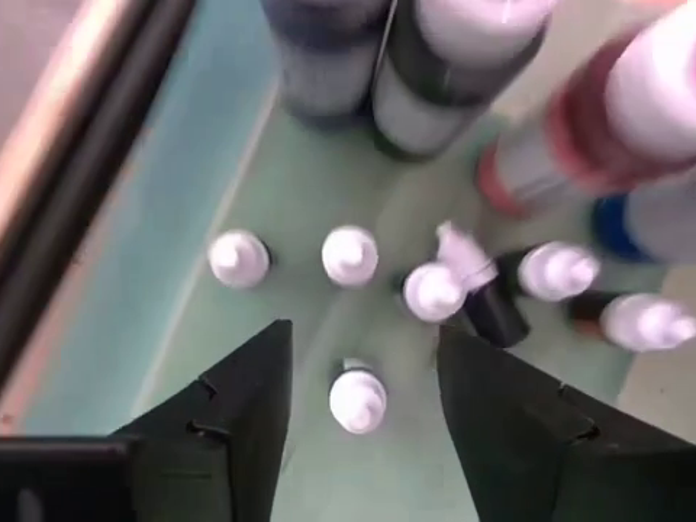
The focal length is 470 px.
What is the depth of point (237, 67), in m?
0.185
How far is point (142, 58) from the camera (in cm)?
17.3
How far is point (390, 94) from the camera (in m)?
0.138
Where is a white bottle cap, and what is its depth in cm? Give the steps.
Pixel: (348, 248)
Edges: (350, 226), (350, 286)
Size in pixels = 286 - 226 = 60 px
Physical size: about 1.9 cm
Depth = focal length * physical size / size in pixels = 470 * 1.9 / 60 = 14.9 cm
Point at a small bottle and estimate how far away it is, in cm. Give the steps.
Pixel: (641, 321)
Edges: (632, 350), (634, 295)
Size in pixels = sqrt((634 - 632)^2 + (350 - 295)^2) = 55 px
Physical size: about 1.8 cm
Depth = focal length * physical size / size in pixels = 470 * 1.8 / 55 = 15.4 cm
